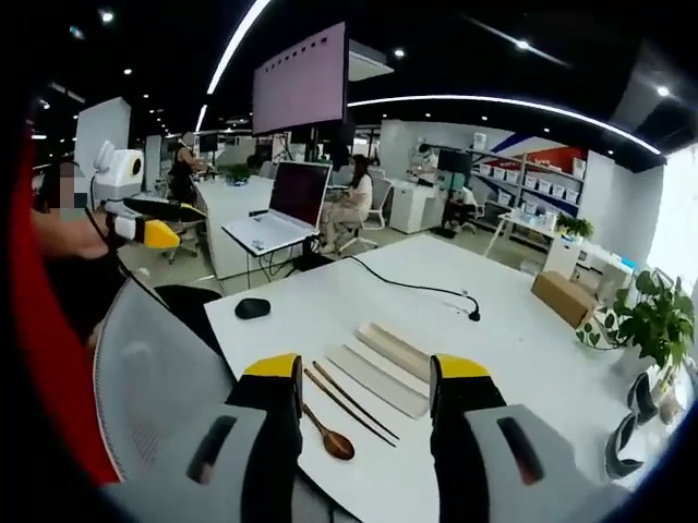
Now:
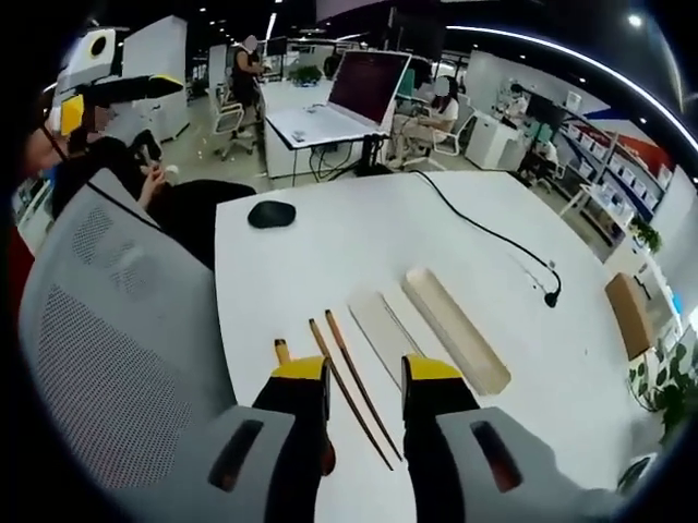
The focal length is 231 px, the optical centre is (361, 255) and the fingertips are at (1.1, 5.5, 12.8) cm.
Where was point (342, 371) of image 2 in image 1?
[338, 396]
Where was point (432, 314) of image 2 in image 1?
[386, 350]
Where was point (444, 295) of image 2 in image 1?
[390, 337]
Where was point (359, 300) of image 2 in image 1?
[332, 351]
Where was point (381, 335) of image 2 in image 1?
[355, 369]
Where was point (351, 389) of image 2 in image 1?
[348, 405]
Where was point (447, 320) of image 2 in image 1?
[399, 352]
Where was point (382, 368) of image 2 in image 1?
[366, 390]
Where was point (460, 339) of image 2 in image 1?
[415, 362]
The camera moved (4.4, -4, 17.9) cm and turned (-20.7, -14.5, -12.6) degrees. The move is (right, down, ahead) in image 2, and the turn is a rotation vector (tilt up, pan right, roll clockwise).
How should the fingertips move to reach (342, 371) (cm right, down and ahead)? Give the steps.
Same point in image 1: (338, 396)
Lens distortion: too large to triangulate
Estimated depth ≈ 27.1 cm
Right of the camera ≈ -2.5 cm
Down from the camera ≈ 15.1 cm
Offset = (right, down, depth) - fingertips = (-2.5, 15.1, 27.1) - (1.1, 5.5, 12.8) = (-3.6, 9.6, 14.3) cm
Would closing now pinch that exact spot? no
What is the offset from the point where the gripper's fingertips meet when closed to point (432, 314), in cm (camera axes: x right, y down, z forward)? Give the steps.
Same point in image 1: (386, 350)
Lens distortion: too large to triangulate
Estimated depth ≈ 34.0 cm
Right of the camera ≈ 11.1 cm
Down from the camera ≈ 9.2 cm
Offset = (right, down, depth) - fingertips = (11.1, 9.2, 34.0) - (1.1, 5.5, 12.8) = (10.0, 3.7, 21.2) cm
Would closing now pinch that exact spot? no
